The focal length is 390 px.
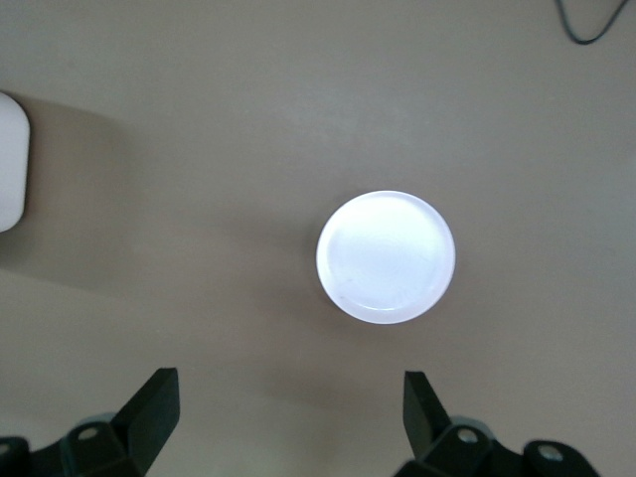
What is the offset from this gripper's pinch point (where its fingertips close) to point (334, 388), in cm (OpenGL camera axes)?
(3.2, -16.3, -41.5)

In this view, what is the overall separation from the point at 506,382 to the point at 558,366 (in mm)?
77

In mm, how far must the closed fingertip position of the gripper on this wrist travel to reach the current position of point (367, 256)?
381

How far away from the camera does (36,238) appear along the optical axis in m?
0.567

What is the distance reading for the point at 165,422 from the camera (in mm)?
138

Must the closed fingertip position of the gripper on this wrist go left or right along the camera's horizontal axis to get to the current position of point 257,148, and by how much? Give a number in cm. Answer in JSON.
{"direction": "left", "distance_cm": 7.5}

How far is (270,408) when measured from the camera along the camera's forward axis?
591mm

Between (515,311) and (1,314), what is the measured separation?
773 millimetres

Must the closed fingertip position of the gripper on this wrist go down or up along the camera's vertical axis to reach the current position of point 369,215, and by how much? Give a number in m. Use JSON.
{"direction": "up", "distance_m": 0.094}

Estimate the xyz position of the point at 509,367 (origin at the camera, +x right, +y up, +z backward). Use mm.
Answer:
(275, -185, -556)

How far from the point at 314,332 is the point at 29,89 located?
0.526 metres

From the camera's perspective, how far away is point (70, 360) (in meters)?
0.598

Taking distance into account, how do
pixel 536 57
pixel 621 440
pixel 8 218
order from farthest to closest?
pixel 621 440 → pixel 8 218 → pixel 536 57

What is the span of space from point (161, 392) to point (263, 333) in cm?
44.6

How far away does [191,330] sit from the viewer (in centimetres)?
57.6

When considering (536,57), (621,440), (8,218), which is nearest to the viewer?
(536,57)

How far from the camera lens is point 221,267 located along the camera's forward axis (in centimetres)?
55.7

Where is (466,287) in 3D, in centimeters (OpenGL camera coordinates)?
(20.5, -6.7, -54.0)

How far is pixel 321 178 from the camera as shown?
20.72 inches

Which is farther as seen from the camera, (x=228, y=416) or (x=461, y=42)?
(x=228, y=416)

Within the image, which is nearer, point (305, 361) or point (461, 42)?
point (461, 42)

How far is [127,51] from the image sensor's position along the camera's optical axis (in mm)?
513

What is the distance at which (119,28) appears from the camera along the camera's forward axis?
0.509 m

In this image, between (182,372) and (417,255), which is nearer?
(417,255)

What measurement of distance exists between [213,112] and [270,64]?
0.331 ft

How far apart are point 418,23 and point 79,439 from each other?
540mm

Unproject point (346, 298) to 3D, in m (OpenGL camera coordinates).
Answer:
(0.037, -0.084, -0.551)
